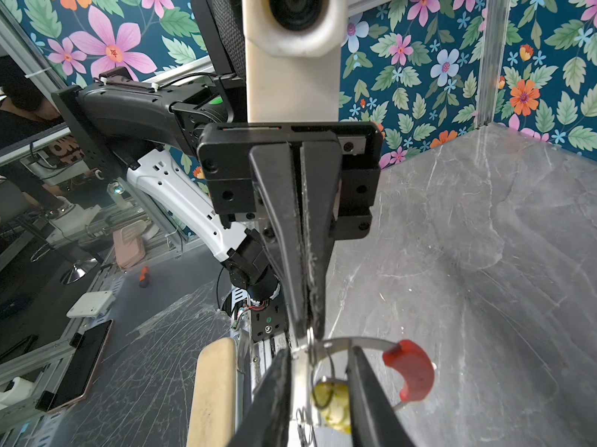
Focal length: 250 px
### Determine whether the point at column 201, row 302 is located at a distance greater than 77 centimeters from the camera. Yes or no?
No

### If I drew a straight line from the point at column 201, row 302 to the point at column 182, row 370, how long would it be (centimeters)?
13.5

### What distance separates the point at column 193, row 365 from the camera (centimeters)?
49.2

### I'd like to know the distance between the point at column 267, row 304 and the point at column 193, row 365. I need it in centimeters.
16.4

### So how far away from us is the point at column 267, row 304 in this picture (centimeters)?
51.8

### Under 70 centimeters from the camera, the point at column 182, row 370? Yes or no?
Yes

### I'm trying to tell which is farther from the camera, the point at column 367, row 100 or the point at column 153, row 43.
point at column 367, row 100

